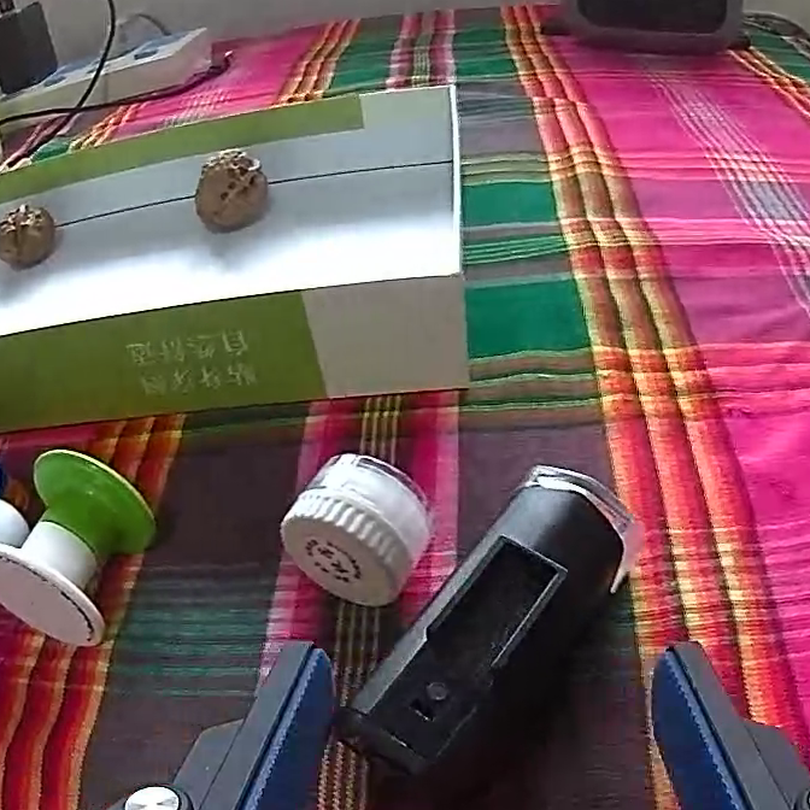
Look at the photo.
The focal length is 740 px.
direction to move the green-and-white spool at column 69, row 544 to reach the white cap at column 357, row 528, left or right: right
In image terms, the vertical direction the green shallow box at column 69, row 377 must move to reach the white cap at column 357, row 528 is down.
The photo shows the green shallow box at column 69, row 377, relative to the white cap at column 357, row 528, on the left.
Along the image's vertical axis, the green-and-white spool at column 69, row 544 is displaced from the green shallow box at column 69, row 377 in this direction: down.
